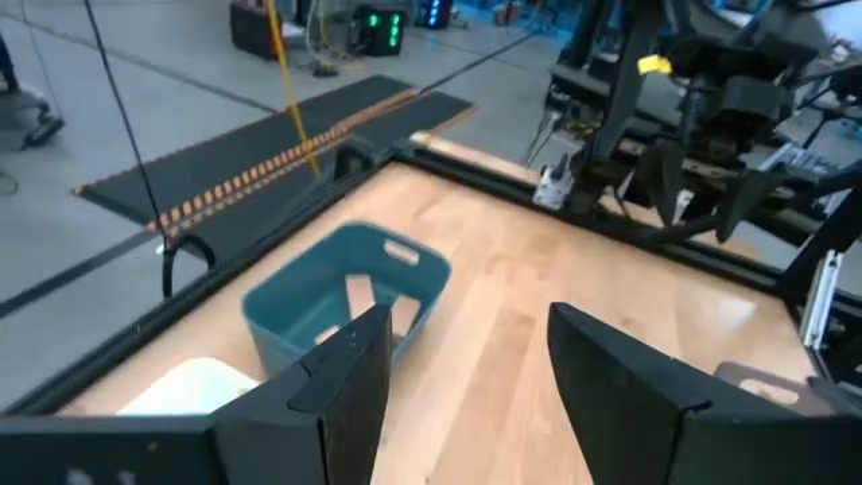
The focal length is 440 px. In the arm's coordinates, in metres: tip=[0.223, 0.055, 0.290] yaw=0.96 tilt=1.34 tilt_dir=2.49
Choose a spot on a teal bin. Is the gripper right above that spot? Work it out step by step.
Teal bin: at (294, 307)
Going straight down, the gripper lands: below the picture
Gap right in the picture ≈ -0.117 m
Gap up in the picture ≈ 0.279 m
Picture right, in the arm's axes = (cos(yaw), sin(yaw)) = (cos(0.96), sin(0.96)) = (0.574, 0.819)
Picture up, in the arm's axes = (-sin(yaw), cos(yaw)) = (-0.819, 0.574)
Move = gap right * picture right + gap up * picture up = -0.117 * (0.574, 0.819) + 0.279 * (-0.819, 0.574) = (-0.296, 0.064) m
Goal = tip + move = (0.223, 0.055) + (-0.296, 0.064) = (-0.073, 0.119) m
Length of the move = sqrt((-0.296)^2 + 0.064^2) = 0.303 m
Lined up (within 0.02 m)? 0.303 >= 0.02, so no
